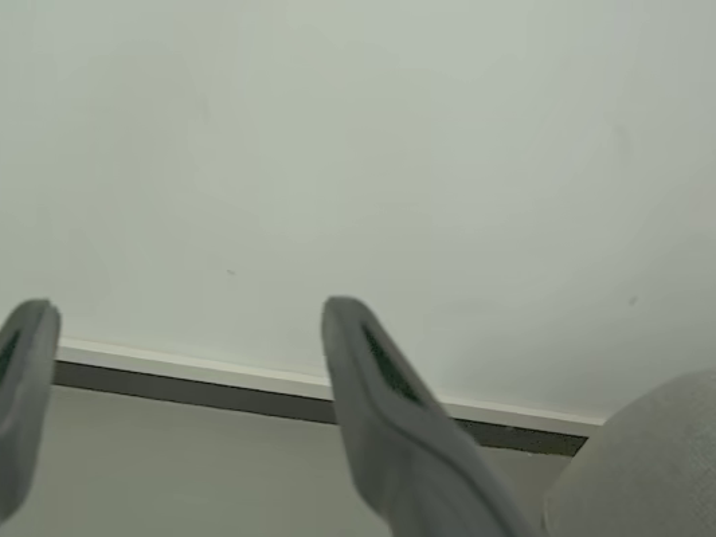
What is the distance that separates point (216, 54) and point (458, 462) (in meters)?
0.524

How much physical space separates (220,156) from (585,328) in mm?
490

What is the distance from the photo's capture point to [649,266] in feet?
2.736

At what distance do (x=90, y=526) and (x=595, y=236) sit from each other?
58.8 centimetres

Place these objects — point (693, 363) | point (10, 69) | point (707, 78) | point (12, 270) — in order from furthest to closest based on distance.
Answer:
point (693, 363) > point (707, 78) > point (12, 270) > point (10, 69)

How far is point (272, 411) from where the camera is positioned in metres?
0.781

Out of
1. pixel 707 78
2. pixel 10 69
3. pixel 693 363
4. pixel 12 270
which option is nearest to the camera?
pixel 10 69

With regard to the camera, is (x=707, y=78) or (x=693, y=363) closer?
(x=707, y=78)

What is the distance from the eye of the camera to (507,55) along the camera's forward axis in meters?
0.630

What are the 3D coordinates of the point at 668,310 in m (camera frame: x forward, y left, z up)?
(0.885, -0.344, -0.046)

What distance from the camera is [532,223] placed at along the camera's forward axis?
0.749 metres

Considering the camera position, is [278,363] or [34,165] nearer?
[34,165]

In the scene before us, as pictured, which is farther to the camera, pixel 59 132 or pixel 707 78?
pixel 707 78

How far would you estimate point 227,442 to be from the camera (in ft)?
2.366

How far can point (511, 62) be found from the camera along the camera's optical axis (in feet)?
2.082

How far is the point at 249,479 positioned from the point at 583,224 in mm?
436

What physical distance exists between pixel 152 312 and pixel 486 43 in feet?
1.337

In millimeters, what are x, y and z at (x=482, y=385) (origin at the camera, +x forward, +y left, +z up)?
(874, -140, -139)

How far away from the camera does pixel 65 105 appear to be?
520 millimetres

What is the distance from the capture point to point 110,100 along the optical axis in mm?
531

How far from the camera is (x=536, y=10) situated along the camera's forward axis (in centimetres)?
61.4

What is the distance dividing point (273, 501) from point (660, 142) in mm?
521

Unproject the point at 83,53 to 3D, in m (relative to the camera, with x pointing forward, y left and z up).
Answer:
(0.501, 0.222, 0.179)
